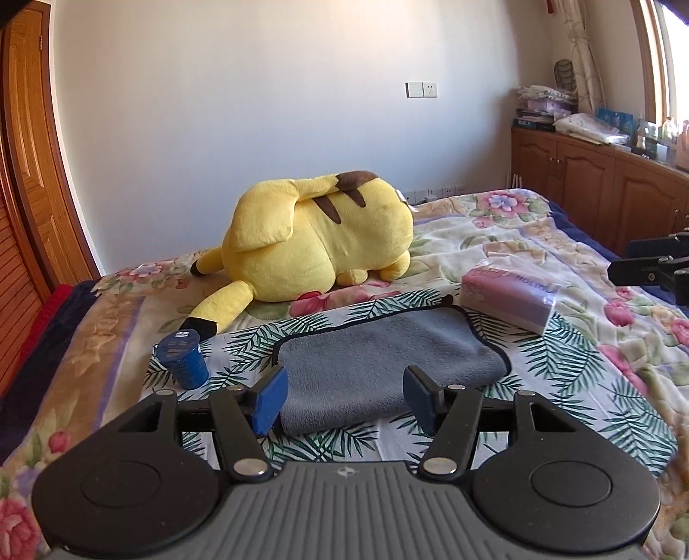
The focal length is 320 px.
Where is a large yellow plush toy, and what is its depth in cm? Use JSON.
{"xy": [295, 238], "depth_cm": 56.3}
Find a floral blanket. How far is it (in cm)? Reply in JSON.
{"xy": [618, 345], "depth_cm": 39.6}
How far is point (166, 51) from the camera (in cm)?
99.1
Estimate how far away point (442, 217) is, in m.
0.87
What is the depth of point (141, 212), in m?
1.39
